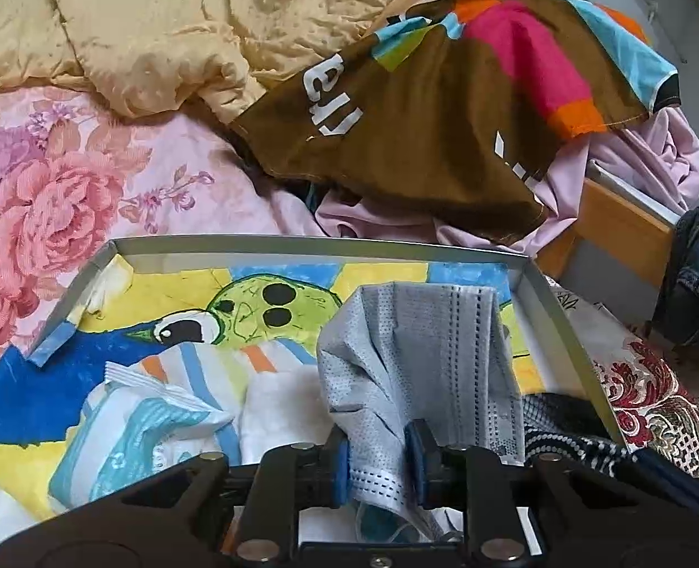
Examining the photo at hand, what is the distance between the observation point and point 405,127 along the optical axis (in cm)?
35.3

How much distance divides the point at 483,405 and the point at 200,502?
0.310ft

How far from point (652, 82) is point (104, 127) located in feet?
1.916

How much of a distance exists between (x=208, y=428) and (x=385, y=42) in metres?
0.443

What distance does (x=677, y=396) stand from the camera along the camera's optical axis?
0.675ft

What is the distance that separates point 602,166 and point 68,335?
1.616 feet

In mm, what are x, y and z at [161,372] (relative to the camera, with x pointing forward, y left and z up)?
(198, 99, -44)

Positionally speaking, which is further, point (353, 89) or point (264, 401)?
point (353, 89)

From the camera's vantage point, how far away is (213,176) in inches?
15.57

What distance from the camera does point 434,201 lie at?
13.23 inches

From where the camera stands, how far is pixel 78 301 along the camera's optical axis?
25.8cm

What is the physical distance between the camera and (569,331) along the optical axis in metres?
0.253

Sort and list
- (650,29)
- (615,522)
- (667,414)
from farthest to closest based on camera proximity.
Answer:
(650,29), (667,414), (615,522)

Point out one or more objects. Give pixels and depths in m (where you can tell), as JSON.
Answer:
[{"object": "crinkled blue-and-white packet", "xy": [138, 431], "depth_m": 0.148}, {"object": "flowered bedsheet", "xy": [32, 208]}, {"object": "shallow box", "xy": [552, 306], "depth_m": 0.276}, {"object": "brown multicoloured garment", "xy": [433, 131], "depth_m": 0.344}, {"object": "yellow quilt", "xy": [182, 19], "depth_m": 0.473}, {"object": "grey face mask", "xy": [422, 359], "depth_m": 0.136}]

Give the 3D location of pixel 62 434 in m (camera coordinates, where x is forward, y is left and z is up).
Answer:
(0.190, 0.171, -0.081)

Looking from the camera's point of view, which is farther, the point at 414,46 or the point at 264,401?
the point at 414,46

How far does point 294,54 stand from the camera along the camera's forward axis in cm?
44.3

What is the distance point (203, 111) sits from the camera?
44.3cm
